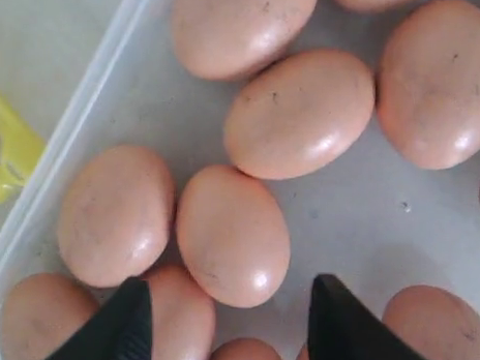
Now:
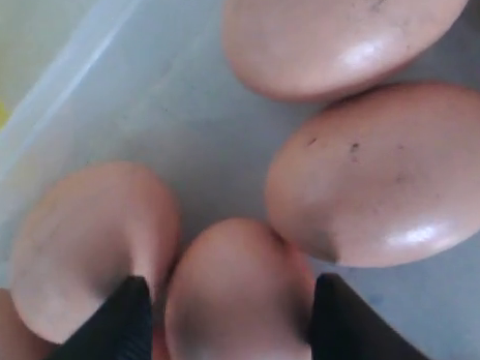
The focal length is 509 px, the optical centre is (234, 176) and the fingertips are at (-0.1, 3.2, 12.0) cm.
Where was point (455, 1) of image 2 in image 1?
out of view
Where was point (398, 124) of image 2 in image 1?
[296, 77]
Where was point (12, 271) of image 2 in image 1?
[66, 240]
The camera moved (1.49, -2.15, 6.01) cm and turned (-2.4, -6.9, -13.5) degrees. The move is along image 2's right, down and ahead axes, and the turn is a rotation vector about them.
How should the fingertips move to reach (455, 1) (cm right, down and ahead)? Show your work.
Same point in image 1: out of view, so can't triangulate
Depth: about 10.0 cm
Right of the camera = (x - centre x) * depth / focal length = (455 - 234) * 10.0 / 509 = 4.3 cm
Down from the camera = (y - centre y) * depth / focal length = (1 - 176) * 10.0 / 509 = -3.4 cm
From the fingertips = (right, down, depth) - fingertips = (4.3, -3.4, 10.0) - (-0.1, 3.2, 12.0) = (4.4, -6.6, -2.0) cm
Between the fingers? no
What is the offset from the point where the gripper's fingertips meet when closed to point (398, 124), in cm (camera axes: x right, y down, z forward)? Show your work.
Same point in image 1: (296, 77)
Lens distortion: small
With the camera's turn undone = (296, 77) rotated by (2.4, 6.9, 13.5) degrees = (385, 77)
Shift in y = 77 - 124 = -47 px
Pixels from centre = 77 - 176 = -99 px
Depth = (focal length * move down - pixels from centre * move ahead) / shift = (509 * (-2.15) - (-99) * 6.01) / (-47) = (-1094.35 - (-594.99)) / (-47) = -499.36 / (-47) = 10.6 cm
Right of the camera = (x - centre x) * depth / focal length = (398 - 234) * 10.6 / 509 = 3.4 cm
Down from the camera = (y - centre y) * depth / focal length = (124 - 176) * 10.6 / 509 = -1.1 cm
From the fingertips = (right, down, depth) - fingertips = (3.4, -1.1, 10.6) - (-0.1, 3.2, 12.0) = (3.5, -4.3, -1.4) cm
Between the fingers? no
